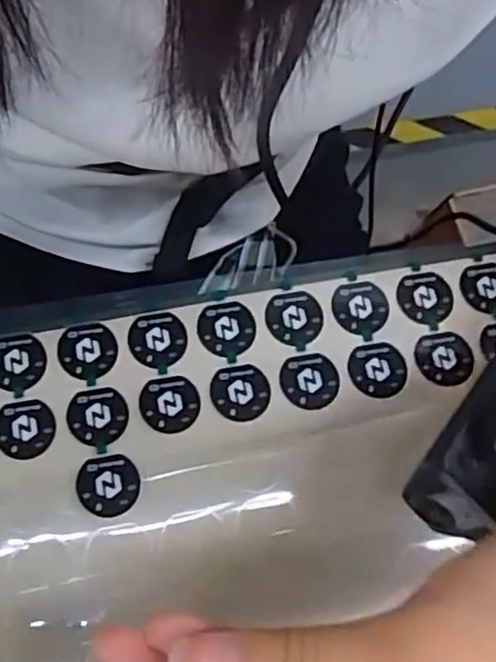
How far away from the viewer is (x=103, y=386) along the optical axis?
0.861ft

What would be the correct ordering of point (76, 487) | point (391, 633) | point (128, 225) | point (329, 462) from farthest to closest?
point (128, 225) → point (329, 462) → point (76, 487) → point (391, 633)

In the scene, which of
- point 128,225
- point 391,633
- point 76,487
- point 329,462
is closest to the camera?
point 391,633

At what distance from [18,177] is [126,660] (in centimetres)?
24.6

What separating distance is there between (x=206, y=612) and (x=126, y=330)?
11.4 cm

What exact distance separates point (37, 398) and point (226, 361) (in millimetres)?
78

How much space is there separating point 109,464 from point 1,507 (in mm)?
44

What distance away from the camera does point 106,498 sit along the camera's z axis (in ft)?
0.809

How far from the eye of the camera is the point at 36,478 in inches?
9.65

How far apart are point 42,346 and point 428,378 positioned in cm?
15.9

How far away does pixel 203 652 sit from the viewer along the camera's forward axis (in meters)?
0.127

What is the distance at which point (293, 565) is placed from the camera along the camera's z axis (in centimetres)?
26.1

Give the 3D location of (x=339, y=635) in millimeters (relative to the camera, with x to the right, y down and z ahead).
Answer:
(16, 56, 124)

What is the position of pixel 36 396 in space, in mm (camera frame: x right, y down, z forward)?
(-85, 26, 256)

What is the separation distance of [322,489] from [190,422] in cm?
5.8

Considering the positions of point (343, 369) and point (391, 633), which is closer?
point (391, 633)

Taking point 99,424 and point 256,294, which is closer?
point 99,424

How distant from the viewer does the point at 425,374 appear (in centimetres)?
28.8

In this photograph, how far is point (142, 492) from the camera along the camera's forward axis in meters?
0.249

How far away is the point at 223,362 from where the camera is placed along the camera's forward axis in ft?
0.900

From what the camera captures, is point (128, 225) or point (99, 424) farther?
point (128, 225)

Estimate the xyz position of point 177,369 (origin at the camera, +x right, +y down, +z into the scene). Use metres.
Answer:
(-0.030, 0.016, 0.270)

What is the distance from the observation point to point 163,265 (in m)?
0.350
